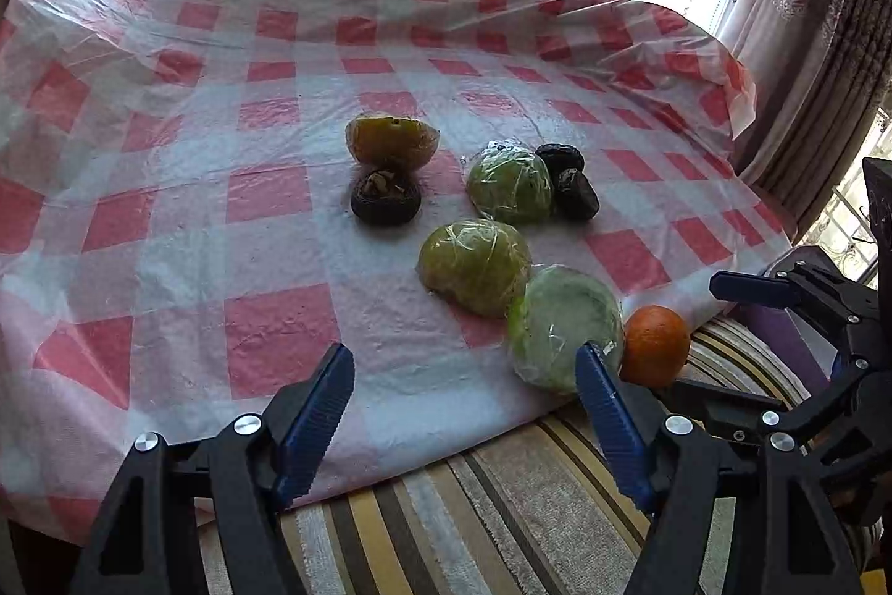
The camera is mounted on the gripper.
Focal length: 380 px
- To grasp the dark round fruit at x=384, y=198, what opening width is needed? Reply in plain English.
- It measures about 0.041 m.
- What's the camera depth reading for the striped cushion? Reply in plain English.
- Roughly 0.105 m from the viewpoint.
- Tell me the distance from the camera to the green fruit at x=476, y=262. Reply in plain English.
- About 0.189 m.
